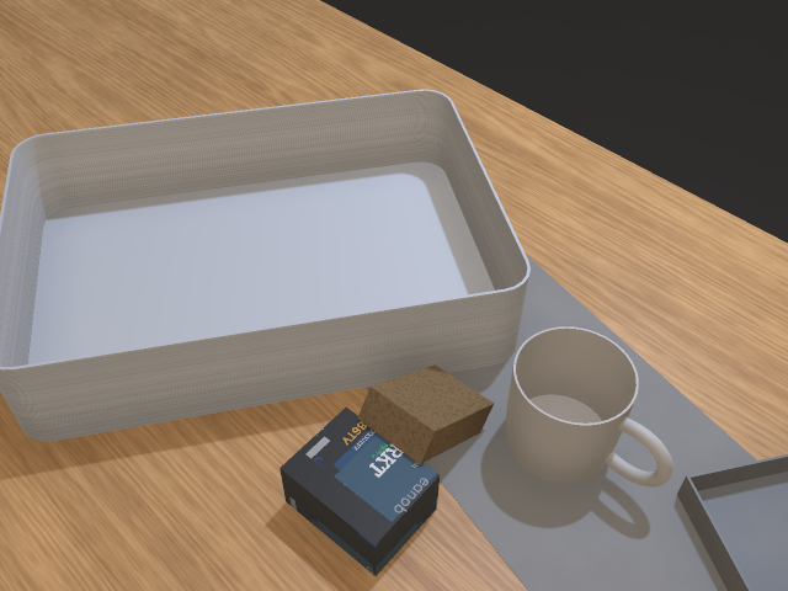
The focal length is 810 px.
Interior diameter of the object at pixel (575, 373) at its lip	80 mm
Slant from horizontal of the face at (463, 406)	33°
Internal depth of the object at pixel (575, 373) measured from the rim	74 mm
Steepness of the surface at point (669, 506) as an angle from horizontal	0°
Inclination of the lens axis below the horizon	47°
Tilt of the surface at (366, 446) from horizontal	0°
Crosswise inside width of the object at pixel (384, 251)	262 mm
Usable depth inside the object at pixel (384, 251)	83 mm
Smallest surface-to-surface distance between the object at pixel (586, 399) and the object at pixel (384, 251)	37 mm
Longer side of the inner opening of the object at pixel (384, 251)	384 mm
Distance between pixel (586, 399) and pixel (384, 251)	226 mm
